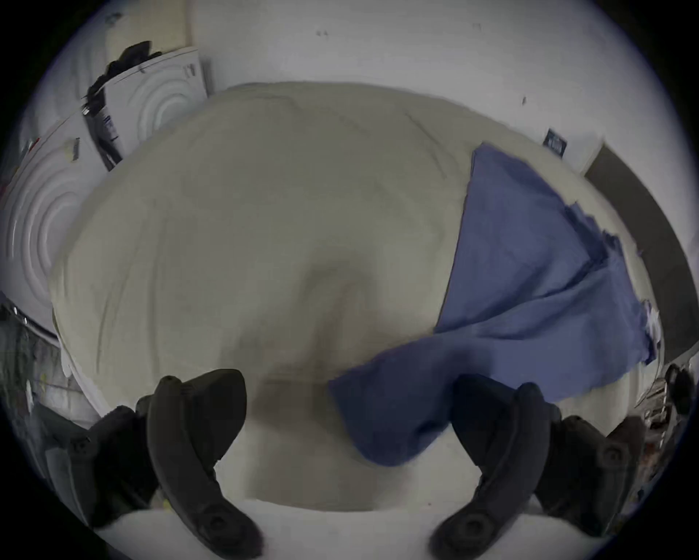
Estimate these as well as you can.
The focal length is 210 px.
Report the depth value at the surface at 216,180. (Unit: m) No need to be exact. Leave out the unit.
0.19
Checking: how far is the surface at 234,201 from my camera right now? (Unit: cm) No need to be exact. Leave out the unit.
17
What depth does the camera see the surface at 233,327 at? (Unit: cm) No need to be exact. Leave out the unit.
12
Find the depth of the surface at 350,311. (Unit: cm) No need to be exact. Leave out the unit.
13
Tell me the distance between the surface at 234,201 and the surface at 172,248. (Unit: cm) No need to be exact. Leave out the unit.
7
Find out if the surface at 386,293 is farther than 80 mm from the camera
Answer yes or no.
yes
